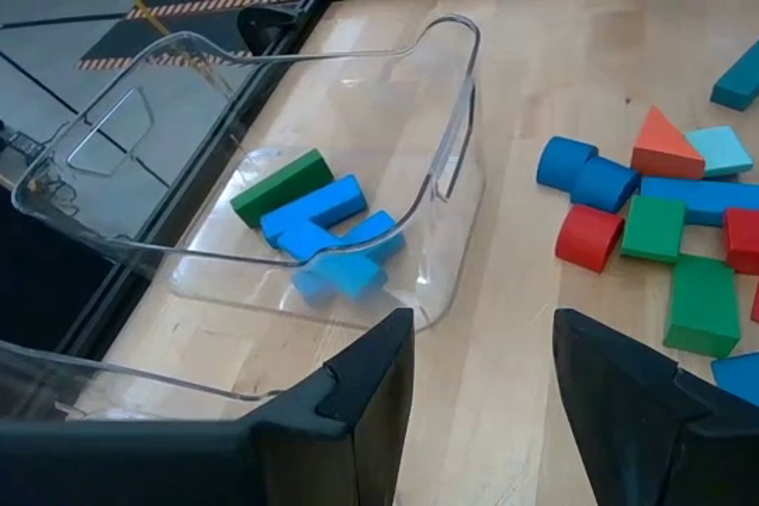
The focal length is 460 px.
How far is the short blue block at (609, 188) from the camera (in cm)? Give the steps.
True size ≈ 3.3 cm
Opposite edges: (579, 176), (629, 197)
Apparent size = √((629 - 579)² + (197 - 176)²) = 54 px
Distance = focal length × true size / apparent size = 460 × 3.3 / 54 = 28.1 cm
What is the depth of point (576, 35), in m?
0.398
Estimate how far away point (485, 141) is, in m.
0.349
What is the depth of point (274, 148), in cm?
40.2
